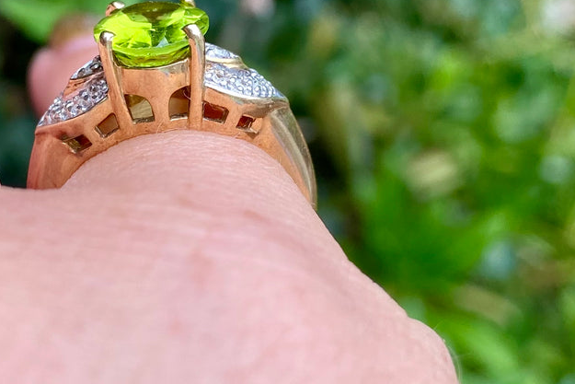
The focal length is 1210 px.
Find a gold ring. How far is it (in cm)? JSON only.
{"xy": [163, 97], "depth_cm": 9.2}
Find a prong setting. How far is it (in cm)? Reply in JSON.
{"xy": [196, 74], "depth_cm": 9.2}
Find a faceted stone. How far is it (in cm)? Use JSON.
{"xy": [151, 32], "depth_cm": 9.3}
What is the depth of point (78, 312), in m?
0.072
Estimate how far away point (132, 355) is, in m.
0.071
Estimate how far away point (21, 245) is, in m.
0.075
